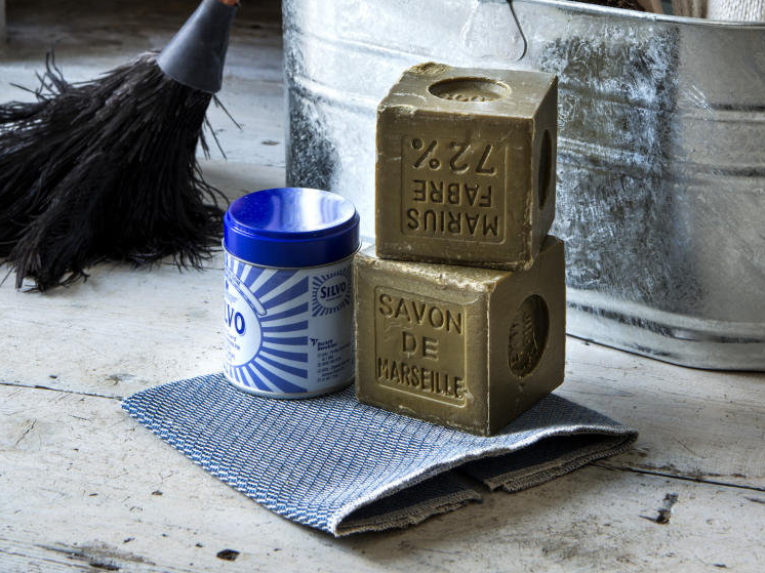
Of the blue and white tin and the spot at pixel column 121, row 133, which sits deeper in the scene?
spot at pixel column 121, row 133
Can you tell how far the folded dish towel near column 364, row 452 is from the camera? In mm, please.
1034
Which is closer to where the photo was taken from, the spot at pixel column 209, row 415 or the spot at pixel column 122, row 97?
spot at pixel column 209, row 415
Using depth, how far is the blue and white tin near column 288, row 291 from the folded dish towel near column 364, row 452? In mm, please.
94
